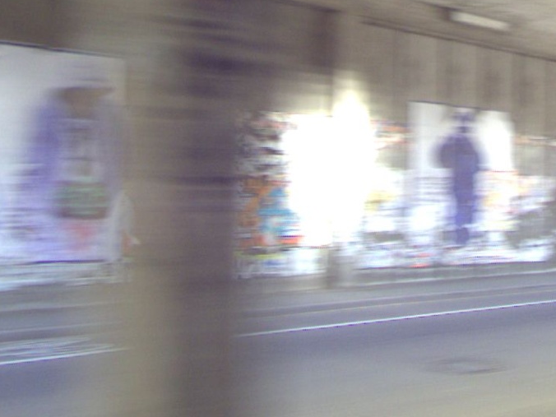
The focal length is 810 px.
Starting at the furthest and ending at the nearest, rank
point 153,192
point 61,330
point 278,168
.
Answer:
point 278,168 → point 61,330 → point 153,192

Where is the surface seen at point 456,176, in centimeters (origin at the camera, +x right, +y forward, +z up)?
(350, 1552, 59)

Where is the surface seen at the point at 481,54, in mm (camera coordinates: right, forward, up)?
(4090, 15843, 2965)

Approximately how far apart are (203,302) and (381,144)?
11.8 metres

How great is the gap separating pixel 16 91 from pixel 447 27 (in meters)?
7.85

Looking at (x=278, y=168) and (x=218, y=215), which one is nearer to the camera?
(x=218, y=215)

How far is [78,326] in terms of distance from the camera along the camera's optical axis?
10065 mm

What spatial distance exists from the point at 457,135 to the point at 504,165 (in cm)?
151

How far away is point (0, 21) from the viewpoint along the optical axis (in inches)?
422

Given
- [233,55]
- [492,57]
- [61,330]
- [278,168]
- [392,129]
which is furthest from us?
[492,57]

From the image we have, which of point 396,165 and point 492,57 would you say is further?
point 492,57

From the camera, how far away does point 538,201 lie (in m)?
17.0

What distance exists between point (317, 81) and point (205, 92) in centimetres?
1081

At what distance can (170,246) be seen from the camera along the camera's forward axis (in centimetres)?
284

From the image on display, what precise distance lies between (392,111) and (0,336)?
7862 millimetres

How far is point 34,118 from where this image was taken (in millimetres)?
10993

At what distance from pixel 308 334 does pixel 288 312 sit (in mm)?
1777

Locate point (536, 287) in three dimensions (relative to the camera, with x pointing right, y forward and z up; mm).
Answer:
(4667, 14211, -1372)

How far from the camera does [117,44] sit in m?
2.84

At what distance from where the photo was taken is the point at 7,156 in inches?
427

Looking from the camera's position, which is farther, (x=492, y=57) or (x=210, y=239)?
(x=492, y=57)

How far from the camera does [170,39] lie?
281 cm

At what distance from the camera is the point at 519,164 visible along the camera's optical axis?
16.5 meters
